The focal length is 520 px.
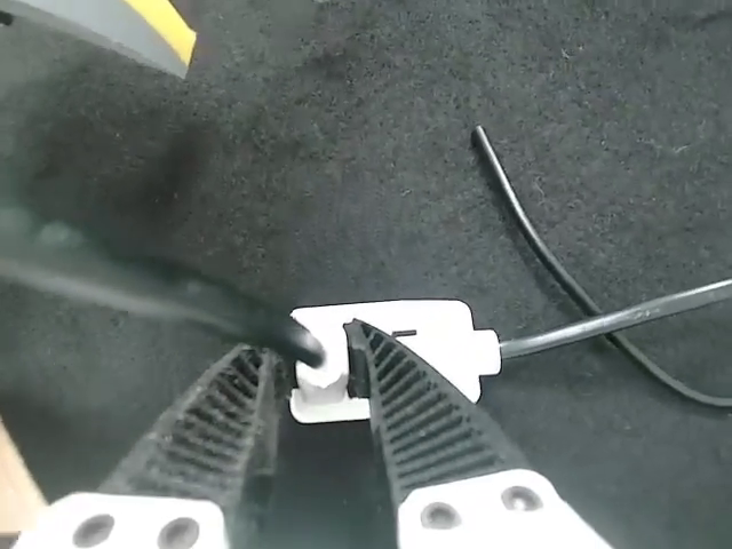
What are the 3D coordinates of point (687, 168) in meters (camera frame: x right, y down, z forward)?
(0.105, -0.031, 0.167)

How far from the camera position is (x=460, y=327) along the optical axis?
0.136 metres

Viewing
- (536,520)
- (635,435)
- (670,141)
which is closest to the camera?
(536,520)

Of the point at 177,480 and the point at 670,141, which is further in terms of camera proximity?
the point at 670,141

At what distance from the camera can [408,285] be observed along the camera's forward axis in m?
0.157

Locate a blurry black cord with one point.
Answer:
(148, 293)

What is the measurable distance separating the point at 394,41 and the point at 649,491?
0.520 ft

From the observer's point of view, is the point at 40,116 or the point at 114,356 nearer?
the point at 114,356

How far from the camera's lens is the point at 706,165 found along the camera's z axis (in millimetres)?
167

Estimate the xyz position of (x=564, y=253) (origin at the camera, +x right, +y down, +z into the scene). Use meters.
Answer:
(0.063, -0.004, 0.160)

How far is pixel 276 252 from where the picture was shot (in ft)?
0.526

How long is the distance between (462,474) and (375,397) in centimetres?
2.5

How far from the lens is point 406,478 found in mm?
83

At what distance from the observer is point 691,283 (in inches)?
6.20

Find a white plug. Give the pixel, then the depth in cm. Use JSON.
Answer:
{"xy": [324, 379], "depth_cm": 11.8}

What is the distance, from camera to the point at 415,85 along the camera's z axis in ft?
0.574

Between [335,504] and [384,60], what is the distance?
140 millimetres

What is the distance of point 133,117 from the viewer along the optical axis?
172 millimetres

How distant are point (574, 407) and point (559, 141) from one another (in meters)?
0.084
